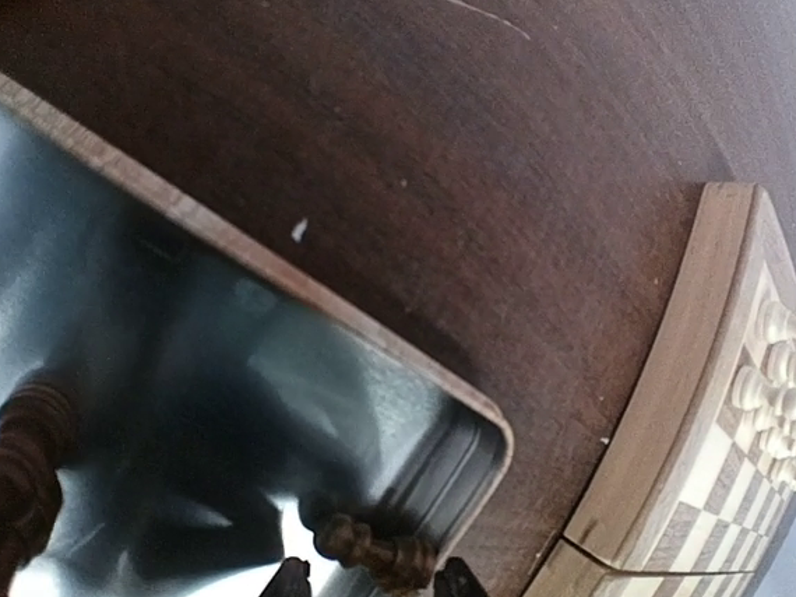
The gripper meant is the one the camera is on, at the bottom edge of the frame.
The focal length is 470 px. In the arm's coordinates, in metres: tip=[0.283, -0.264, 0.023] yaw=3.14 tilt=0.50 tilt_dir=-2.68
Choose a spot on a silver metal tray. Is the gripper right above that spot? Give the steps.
Silver metal tray: at (236, 406)
Spot straight below the gripper: (365, 568)
Gap right in the picture ≈ -0.023 m
Gap up in the picture ≈ 0.040 m
Picture right, in the arm's axes = (cos(yaw), sin(yaw)) = (cos(3.14), sin(3.14)) = (-1.000, 0.002)
Picture up, in the arm's axes = (-sin(yaw), cos(yaw)) = (-0.002, -1.000)
Move = gap right × picture right + gap up × picture up = -0.023 × (-1.000, 0.002) + 0.040 × (-0.002, -1.000) = (0.023, -0.040) m
Goal = tip + move = (0.283, -0.264) + (0.023, -0.040) = (0.306, -0.304) m
Length of the move = √(0.023² + (-0.040)²) = 0.046 m
Lined up (within 0.02 m)? 0.046 ≥ 0.02, so no
